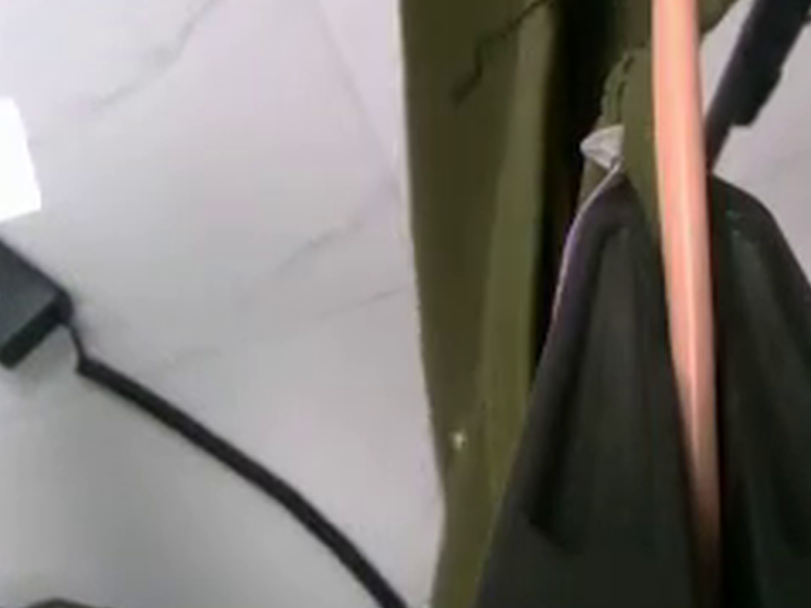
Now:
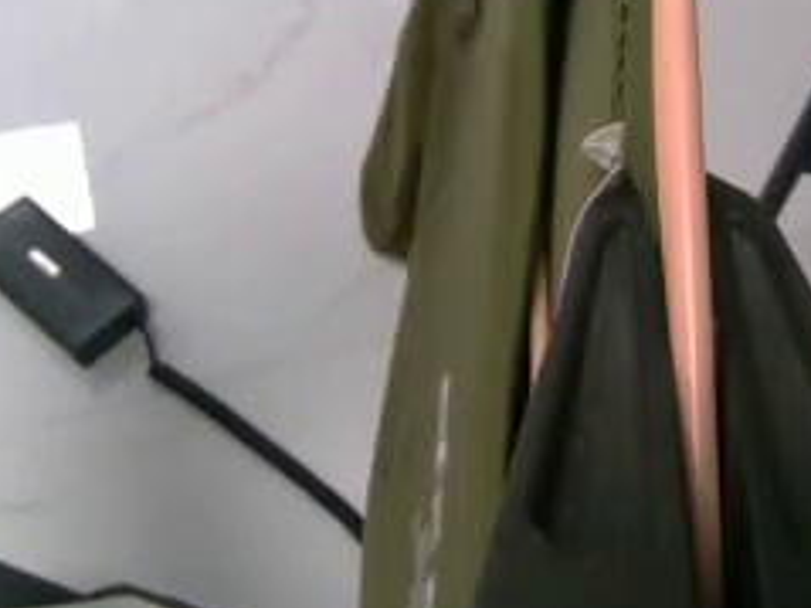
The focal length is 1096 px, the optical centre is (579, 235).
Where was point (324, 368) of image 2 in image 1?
[261, 352]
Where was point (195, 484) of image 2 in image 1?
[133, 481]
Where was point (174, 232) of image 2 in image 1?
[95, 220]
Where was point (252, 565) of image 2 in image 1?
[198, 561]
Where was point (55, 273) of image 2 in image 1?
out of view
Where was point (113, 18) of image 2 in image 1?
out of view
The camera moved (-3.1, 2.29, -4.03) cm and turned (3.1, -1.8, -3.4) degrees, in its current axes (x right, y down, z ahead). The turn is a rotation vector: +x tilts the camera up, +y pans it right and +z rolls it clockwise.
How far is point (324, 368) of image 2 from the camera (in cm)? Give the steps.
In image 1: (261, 352)
Lens distortion: small
With the camera's turn undone = (261, 352) rotated by (-3.1, 1.8, 3.4) degrees = (288, 393)
Shift in x = 288 − 324 = -36 px
Pixels from centre = 288 − 579 = -291 px
Depth = (focal length × move right − pixels from centre × move ahead) ÷ shift = (1096 × (-3.1) − (-291) × (-4.03)) ÷ (-36) = (-3397.6 − 1172.73) ÷ (-36) = -4570.33 ÷ (-36) = 127.0 cm
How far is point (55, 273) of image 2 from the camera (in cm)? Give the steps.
In image 1: out of view, so can't triangulate
Depth by eye ≈ 121.4 cm
